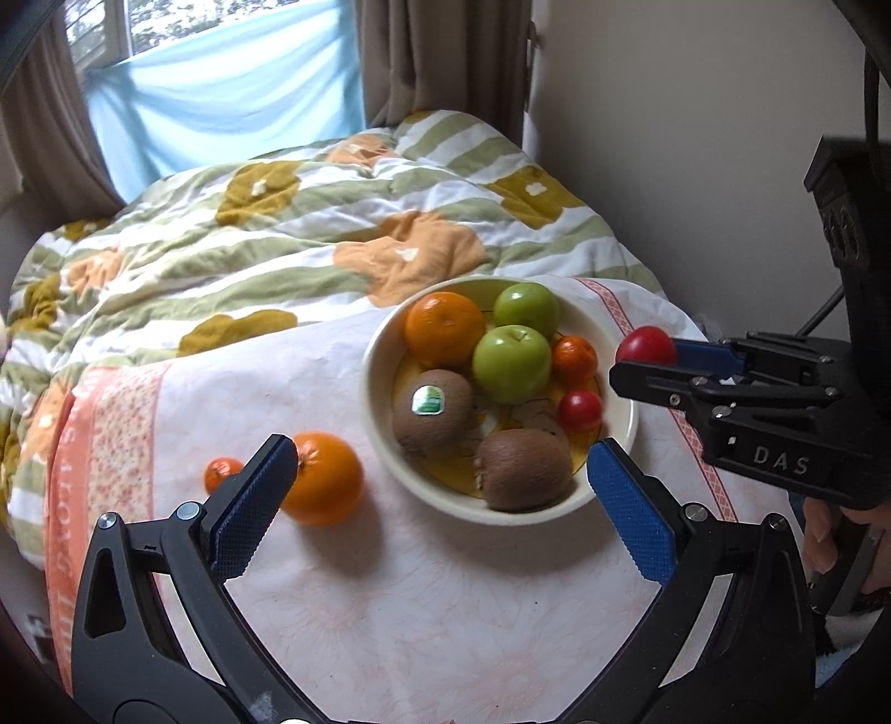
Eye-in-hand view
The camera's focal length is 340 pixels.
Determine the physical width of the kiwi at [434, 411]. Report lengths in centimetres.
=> Approx. 5.9 cm.
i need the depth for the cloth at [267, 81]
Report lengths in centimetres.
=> Approx. 87.9 cm.
